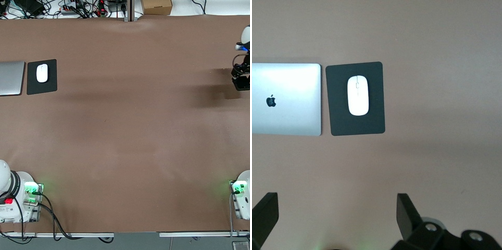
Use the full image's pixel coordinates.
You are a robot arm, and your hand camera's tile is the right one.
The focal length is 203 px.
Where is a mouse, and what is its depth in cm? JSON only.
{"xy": [358, 95], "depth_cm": 57.8}
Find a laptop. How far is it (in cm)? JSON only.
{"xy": [273, 99], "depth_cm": 60.2}
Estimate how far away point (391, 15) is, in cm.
54.5
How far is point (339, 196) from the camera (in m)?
0.66
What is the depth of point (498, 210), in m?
0.64
